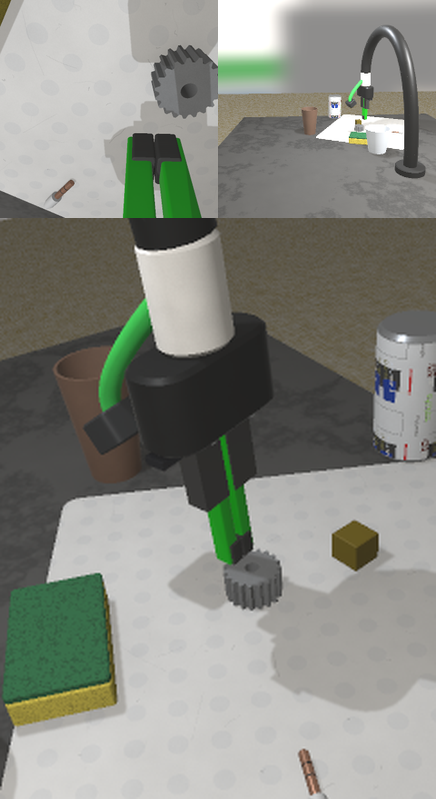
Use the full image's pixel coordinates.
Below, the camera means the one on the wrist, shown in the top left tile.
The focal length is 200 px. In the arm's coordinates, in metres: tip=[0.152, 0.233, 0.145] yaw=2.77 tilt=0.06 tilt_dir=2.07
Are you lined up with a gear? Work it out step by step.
Gear: at (185, 75)
Spot straight below the gripper: (144, 87)
Offset right in the picture: about 0.021 m
Offset up in the picture: about 0.021 m
Picture right, in the arm's axes = (cos(yaw), sin(yaw)) = (cos(2.77), sin(2.77)) = (-0.932, 0.363)
Picture up, in the arm's axes = (-sin(yaw), cos(yaw)) = (-0.363, -0.932)
Move = offset right * picture right + offset up * picture up = 0.021 * (-0.932, 0.363) + 0.021 * (-0.363, -0.932) = (-0.027, -0.012) m
Goal = tip + move = (0.152, 0.233) + (-0.027, -0.012) = (0.125, 0.221) m
Distance to move = sqrt((-0.027)^2 + (-0.012)^2) = 0.030 m
Lined up (within 0.02 m)? 0.030 >= 0.02, so no
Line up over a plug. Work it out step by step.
Plug: at (57, 195)
Spot straight below the gripper: (144, 87)
Offset right in the picture: about -0.082 m
Offset up in the picture: about -0.119 m
Picture right, in the arm's axes = (cos(yaw), sin(yaw)) = (cos(2.77), sin(2.77)) = (-0.932, 0.363)
Picture up, in the arm's axes = (-sin(yaw), cos(yaw)) = (-0.363, -0.932)
Move = offset right * picture right + offset up * picture up = -0.082 * (-0.932, 0.363) + (-0.119) * (-0.363, -0.932) = (0.120, 0.081) m
Goal = tip + move = (0.152, 0.233) + (0.120, 0.081) = (0.272, 0.314) m
Distance to move = sqrt(0.120^2 + 0.081^2) = 0.145 m
Lined up before moving (within 0.02 m)? 0.145 >= 0.02, so no
